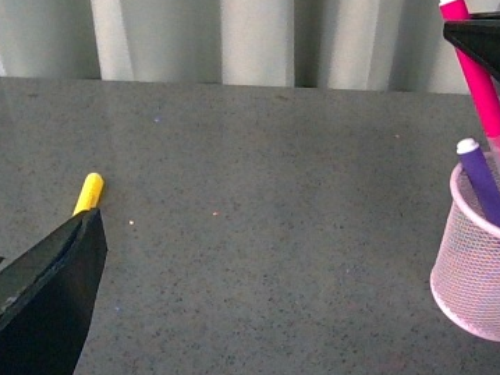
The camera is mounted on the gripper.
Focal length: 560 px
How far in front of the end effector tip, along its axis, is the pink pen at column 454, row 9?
21.8 cm
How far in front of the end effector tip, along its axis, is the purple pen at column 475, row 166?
21.7 cm
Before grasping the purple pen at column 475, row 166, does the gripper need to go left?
no
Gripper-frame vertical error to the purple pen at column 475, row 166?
13.9 cm down
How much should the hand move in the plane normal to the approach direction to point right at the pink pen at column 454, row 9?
9.2 cm to the right and 3.3 cm down
